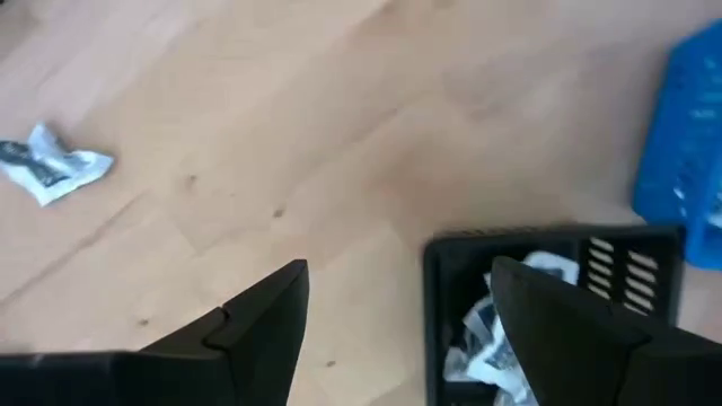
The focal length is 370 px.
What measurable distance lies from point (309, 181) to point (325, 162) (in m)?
0.013

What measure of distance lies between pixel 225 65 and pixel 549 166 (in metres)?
0.180

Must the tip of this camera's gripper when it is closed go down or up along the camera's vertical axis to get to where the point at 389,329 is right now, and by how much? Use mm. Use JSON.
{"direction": "down", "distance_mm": 55}

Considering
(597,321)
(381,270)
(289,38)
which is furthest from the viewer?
(381,270)

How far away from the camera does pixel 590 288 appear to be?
20.1 cm

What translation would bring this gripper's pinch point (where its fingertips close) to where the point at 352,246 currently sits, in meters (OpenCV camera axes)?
(-0.017, 0.003, 0.099)

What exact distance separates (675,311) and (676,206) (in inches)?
1.83

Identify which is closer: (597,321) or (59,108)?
(597,321)

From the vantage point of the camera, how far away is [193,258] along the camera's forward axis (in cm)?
21.1

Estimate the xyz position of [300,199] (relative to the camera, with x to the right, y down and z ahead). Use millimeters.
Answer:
(-35, -4, 202)

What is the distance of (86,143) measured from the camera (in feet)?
0.644

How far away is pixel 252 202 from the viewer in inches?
7.98

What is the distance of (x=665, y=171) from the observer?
17.0cm

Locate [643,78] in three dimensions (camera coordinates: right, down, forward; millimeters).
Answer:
(144, -66, 186)

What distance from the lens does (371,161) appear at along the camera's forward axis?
197mm

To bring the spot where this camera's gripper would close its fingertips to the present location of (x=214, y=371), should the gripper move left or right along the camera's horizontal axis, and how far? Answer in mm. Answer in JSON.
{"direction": "left", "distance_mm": 33}

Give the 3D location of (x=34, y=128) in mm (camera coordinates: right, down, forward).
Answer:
(-178, -43, 195)

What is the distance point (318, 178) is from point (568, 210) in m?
0.140

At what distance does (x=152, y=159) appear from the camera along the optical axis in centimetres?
19.8

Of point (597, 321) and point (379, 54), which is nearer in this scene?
point (597, 321)

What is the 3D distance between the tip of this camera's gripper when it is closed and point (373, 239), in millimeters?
98

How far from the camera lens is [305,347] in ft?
0.733

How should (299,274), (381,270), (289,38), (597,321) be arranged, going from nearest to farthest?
(597,321), (299,274), (289,38), (381,270)

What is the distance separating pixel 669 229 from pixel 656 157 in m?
0.044

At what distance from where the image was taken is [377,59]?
7.30 inches

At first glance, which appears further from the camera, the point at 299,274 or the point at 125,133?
the point at 125,133

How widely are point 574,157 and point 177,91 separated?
214mm
